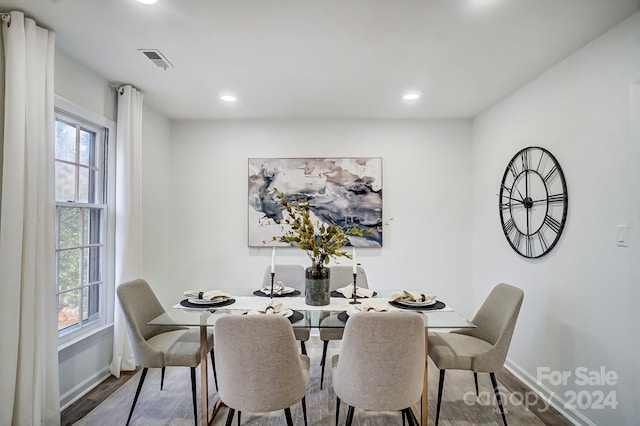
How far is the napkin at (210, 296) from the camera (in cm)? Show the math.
Edge pixels: (184, 296), (230, 295)
Actual span ≈ 33.5 cm
Apparent span = √((230 - 184)² + (296 - 295)²) = 46 px
Focal length ≈ 340 px
Depth = focal length × actual span / apparent span = 340 × 33.5 / 46 = 247.6 cm
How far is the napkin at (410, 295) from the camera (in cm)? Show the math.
Edge pixels: (390, 295), (436, 297)
Actual span ≈ 32.4 cm
Apparent span = √((436 - 390)² + (297 - 295)²) = 46 px
Depth = focal length × actual span / apparent span = 340 × 32.4 / 46 = 239.5 cm
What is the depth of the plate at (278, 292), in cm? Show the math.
Edge pixels: (259, 290), (296, 290)
Actual span ≈ 29.8 cm
Apparent span = 296 - 259 = 37 px
Depth = focal length × actual span / apparent span = 340 × 29.8 / 37 = 273.8 cm
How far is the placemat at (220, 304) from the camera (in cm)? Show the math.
Edge pixels: (179, 303), (233, 303)
Actual span ≈ 38.0 cm
Apparent span = 233 - 179 = 54 px
Depth = focal length × actual span / apparent span = 340 × 38.0 / 54 = 239.3 cm
